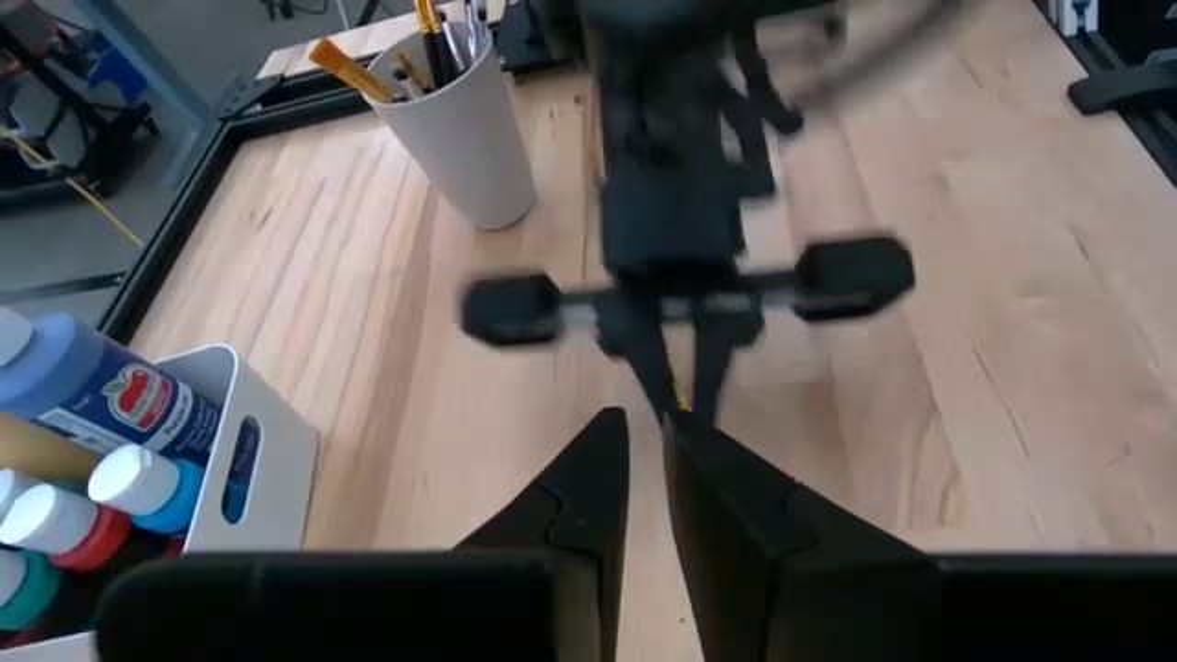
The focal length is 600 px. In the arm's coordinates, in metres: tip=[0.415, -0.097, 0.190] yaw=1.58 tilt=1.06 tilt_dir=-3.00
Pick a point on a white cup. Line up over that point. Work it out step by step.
White cup: at (455, 127)
Where the gripper would land: (725, 659)
Offset right in the image ≈ -0.116 m
Offset up in the image ≈ 0.278 m
Image right, in the arm's axes = (cos(yaw), sin(yaw)) = (cos(1.58), sin(1.58)) = (-0.009, 1.000)
Image up, in the arm's axes = (-sin(yaw), cos(yaw)) = (-1.000, -0.009)
Move = offset right × image right + offset up × image up = -0.116 × (-0.009, 1.000) + 0.278 × (-1.000, -0.009) = (-0.277, -0.119) m
Goal = tip + move = (0.415, -0.097) + (-0.277, -0.119) = (0.138, -0.216) m
Length of the move = √((-0.277)² + (-0.119)²) = 0.301 m
Lined up to begin with (within 0.02 m)? 0.301 ≥ 0.02, so no
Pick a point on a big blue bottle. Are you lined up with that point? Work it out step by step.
Big blue bottle: at (79, 387)
Where the gripper would land: (725, 659)
Offset right in the image ≈ -0.267 m
Offset up in the image ≈ 0.099 m
Image right, in the arm's axes = (cos(yaw), sin(yaw)) = (cos(1.58), sin(1.58)) = (-0.009, 1.000)
Image up, in the arm's axes = (-sin(yaw), cos(yaw)) = (-1.000, -0.009)
Move = offset right × image right + offset up × image up = -0.267 × (-0.009, 1.000) + 0.099 × (-1.000, -0.009) = (-0.097, -0.268) m
Goal = tip + move = (0.415, -0.097) + (-0.097, -0.268) = (0.318, -0.365) m
Length of the move = √((-0.097)² + (-0.268)²) = 0.285 m
Lined up (within 0.02 m)? 0.285 ≥ 0.02, so no
